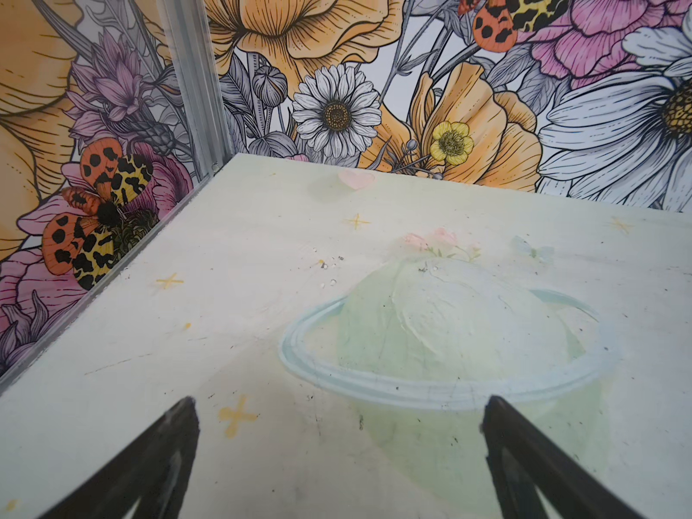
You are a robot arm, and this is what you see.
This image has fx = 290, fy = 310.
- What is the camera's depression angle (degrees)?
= 43
